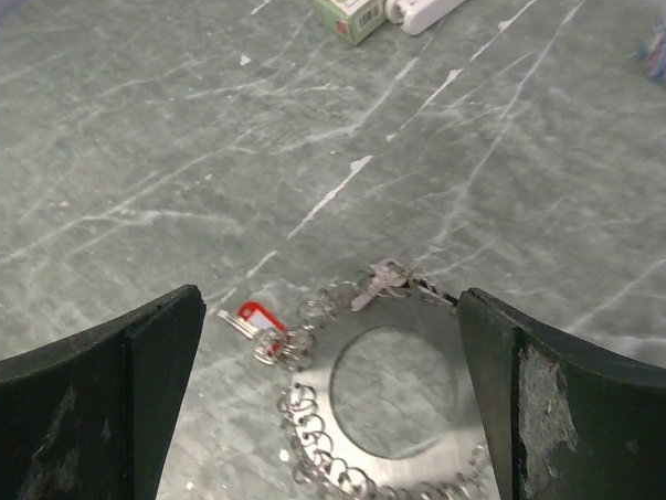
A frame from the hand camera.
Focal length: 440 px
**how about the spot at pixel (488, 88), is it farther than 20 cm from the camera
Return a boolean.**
True

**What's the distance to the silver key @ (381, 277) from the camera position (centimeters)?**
32.3 cm

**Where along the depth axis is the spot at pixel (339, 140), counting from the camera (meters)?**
0.377 m

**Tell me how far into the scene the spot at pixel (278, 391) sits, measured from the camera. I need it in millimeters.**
310 mm

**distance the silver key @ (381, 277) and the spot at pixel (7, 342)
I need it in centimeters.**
31.6 cm

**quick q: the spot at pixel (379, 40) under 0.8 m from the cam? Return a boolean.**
True

